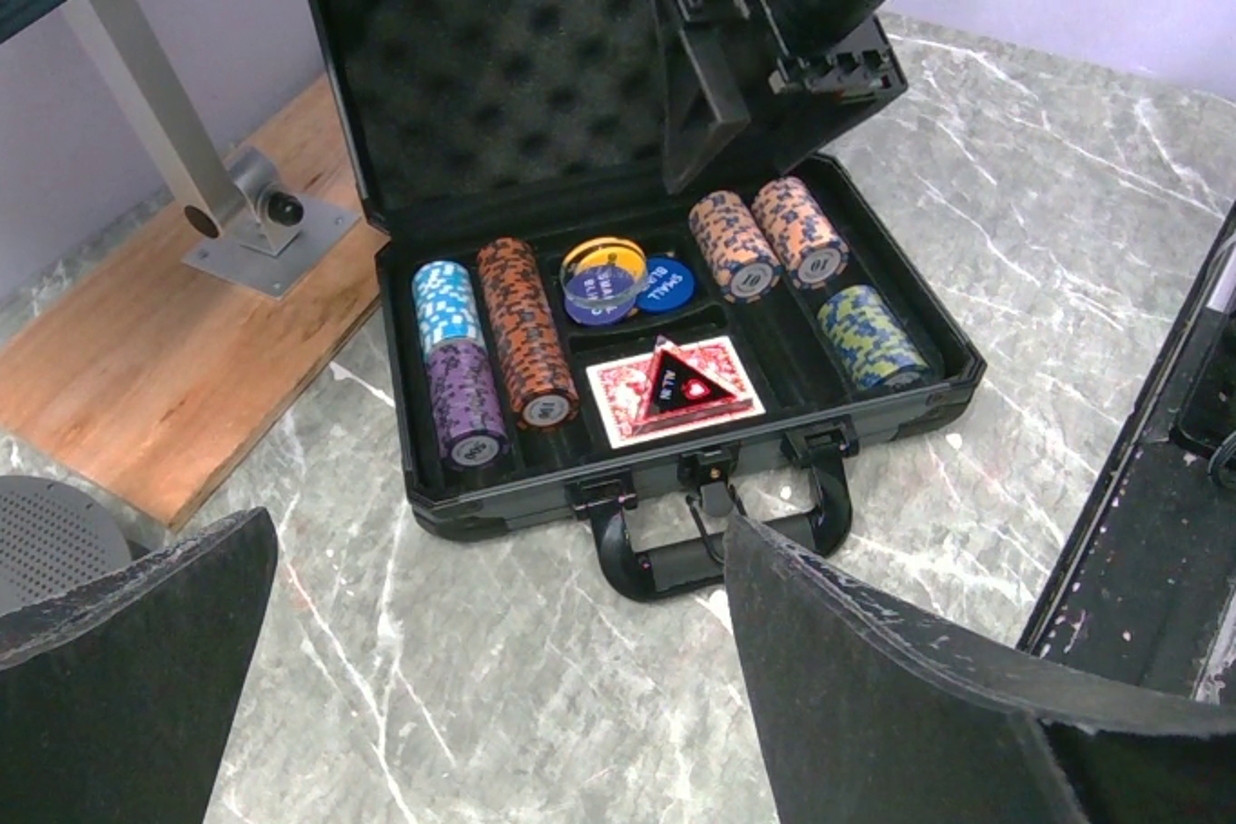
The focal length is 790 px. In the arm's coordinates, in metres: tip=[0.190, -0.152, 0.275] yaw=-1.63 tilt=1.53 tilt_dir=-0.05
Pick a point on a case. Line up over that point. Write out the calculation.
Case: at (516, 100)
Spot straight below the gripper: (574, 819)
Gap right in the image ≈ -0.024 m
Gap up in the image ≈ 0.416 m
Image right, in the arm's axes = (cos(yaw), sin(yaw)) = (cos(-1.63), sin(-1.63)) = (-0.059, -0.998)
Image up, in the arm's axes = (-sin(yaw), cos(yaw)) = (0.998, -0.059)
Move = gap right · image right + gap up · image up = -0.024 · (-0.059, -0.998) + 0.416 · (0.998, -0.059) = (0.417, -0.001) m
New position = tip + move = (0.190, -0.152) + (0.417, -0.001) = (0.607, -0.153) m
Distance to move = √(0.417² + (-0.001)²) = 0.417 m
Lined up already (within 0.02 m)? 0.417 ≥ 0.02, so no
